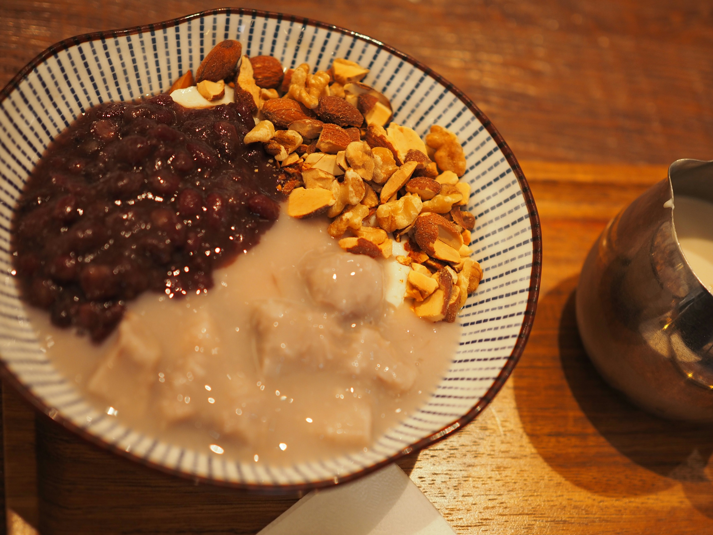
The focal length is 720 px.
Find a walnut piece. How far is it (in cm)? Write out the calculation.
Pixel: (447, 149)
Opposite edges: (431, 126), (463, 175)
Span in pixels = sqrt((463 - 431)^2 + (175 - 126)^2) = 59 px
True span ≈ 2.0 cm
Distance = focal length * true span / span in pixels = 720 * 2.0 / 59 = 24.4 cm
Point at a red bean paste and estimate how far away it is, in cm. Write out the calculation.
Pixel: (138, 209)
Opposite edges: (17, 276), (260, 145)
Span in pixels = sqrt((260 - 17)^2 + (276 - 145)^2) = 276 px
True span ≈ 8.0 cm
Distance = focal length * true span / span in pixels = 720 * 8.0 / 276 = 20.9 cm
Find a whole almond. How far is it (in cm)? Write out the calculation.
Pixel: (284, 111)
Opposite edges: (260, 110), (313, 114)
Span in pixels = sqrt((313 - 260)^2 + (114 - 110)^2) = 53 px
True span ≈ 1.8 cm
Distance = focal length * true span / span in pixels = 720 * 1.8 / 53 = 24.5 cm
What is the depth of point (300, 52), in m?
0.257
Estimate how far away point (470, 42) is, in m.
0.334
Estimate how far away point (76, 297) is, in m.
0.196
